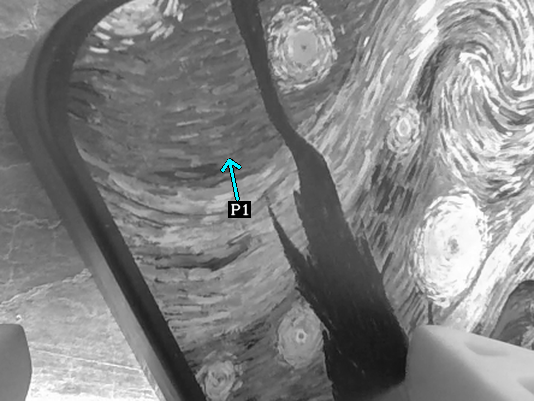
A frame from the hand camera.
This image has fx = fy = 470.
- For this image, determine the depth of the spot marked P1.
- 0.068 meters
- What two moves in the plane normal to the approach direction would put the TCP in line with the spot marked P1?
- 0.002 meters right; 0.044 meters up
